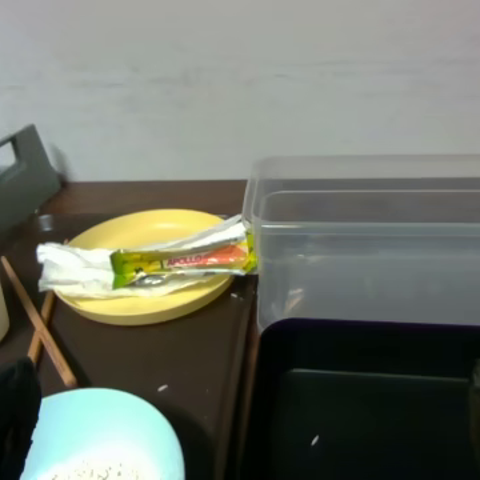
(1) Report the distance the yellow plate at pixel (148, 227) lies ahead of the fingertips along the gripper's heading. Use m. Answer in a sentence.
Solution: Along the gripper's pointing direction, the yellow plate at pixel (148, 227) lies ahead of the fingertips by 0.378 meters.
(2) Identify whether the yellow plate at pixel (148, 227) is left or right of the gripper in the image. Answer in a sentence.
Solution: The yellow plate at pixel (148, 227) lies to the gripper's left.
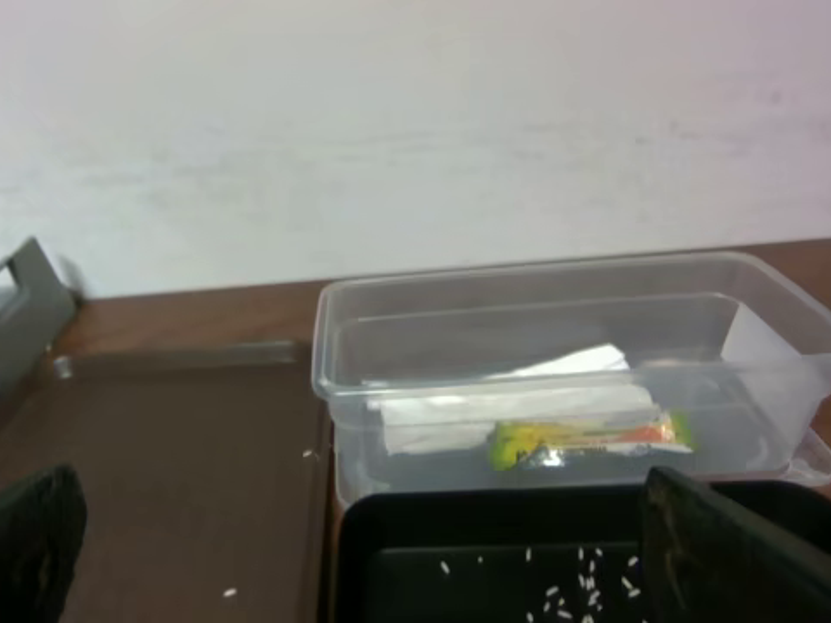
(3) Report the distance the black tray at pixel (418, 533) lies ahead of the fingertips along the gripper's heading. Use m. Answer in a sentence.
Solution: Along the gripper's pointing direction, the black tray at pixel (418, 533) lies ahead of the fingertips by 0.182 meters.
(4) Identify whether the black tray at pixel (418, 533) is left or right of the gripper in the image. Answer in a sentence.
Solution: The black tray at pixel (418, 533) lies to the gripper's right.
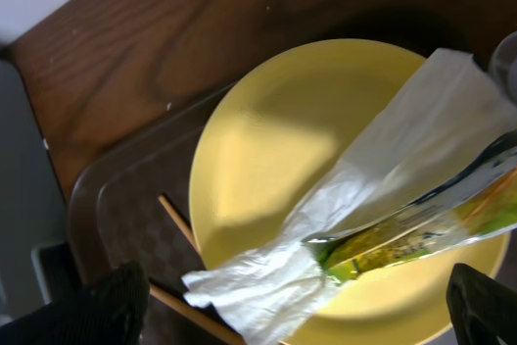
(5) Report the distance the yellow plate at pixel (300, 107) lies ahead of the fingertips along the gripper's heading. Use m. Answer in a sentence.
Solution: Along the gripper's pointing direction, the yellow plate at pixel (300, 107) lies ahead of the fingertips by 0.136 meters.
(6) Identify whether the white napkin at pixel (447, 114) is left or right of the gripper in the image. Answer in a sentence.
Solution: The white napkin at pixel (447, 114) lies to the gripper's right.
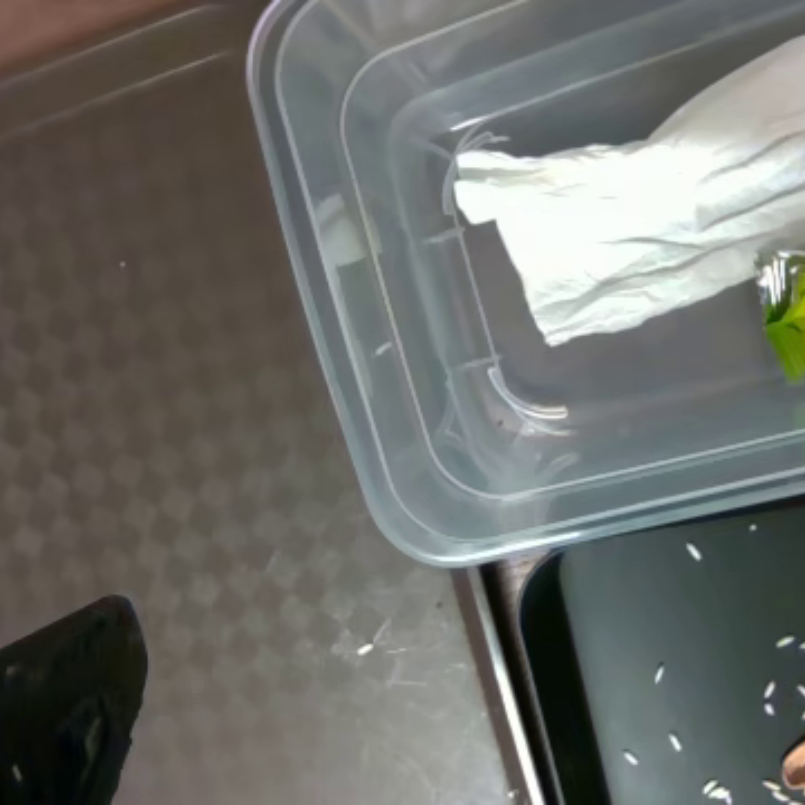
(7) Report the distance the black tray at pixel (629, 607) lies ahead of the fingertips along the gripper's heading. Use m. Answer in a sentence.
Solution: Along the gripper's pointing direction, the black tray at pixel (629, 607) lies ahead of the fingertips by 0.136 meters.
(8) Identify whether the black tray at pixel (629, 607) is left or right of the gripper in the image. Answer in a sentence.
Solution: The black tray at pixel (629, 607) lies to the gripper's right.
